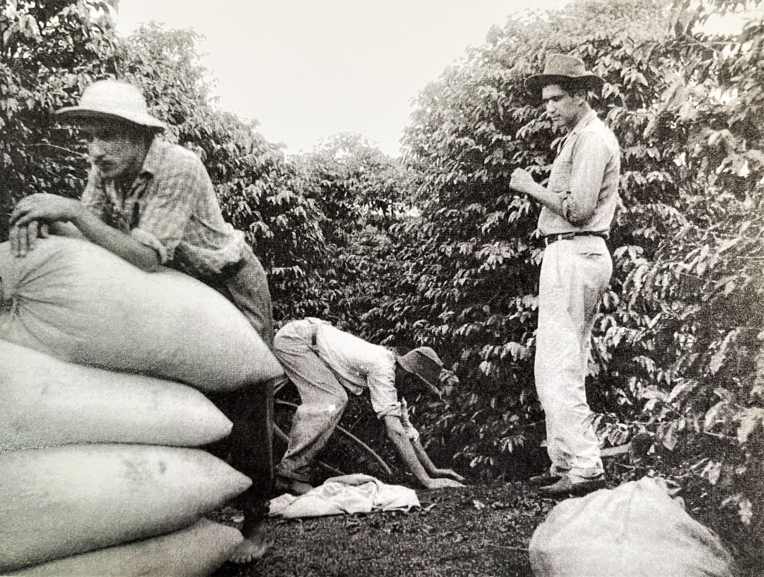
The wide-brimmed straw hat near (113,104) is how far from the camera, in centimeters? It's about 230.4 cm away.
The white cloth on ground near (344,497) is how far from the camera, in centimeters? It's about 282.8 cm away.
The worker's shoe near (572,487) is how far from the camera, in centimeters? It's about 263.8 cm away.
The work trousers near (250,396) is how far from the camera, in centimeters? It's about 258.9 cm away.
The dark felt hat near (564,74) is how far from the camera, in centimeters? It's about 276.2 cm away.
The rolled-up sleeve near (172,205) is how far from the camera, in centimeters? It's about 240.5 cm away.
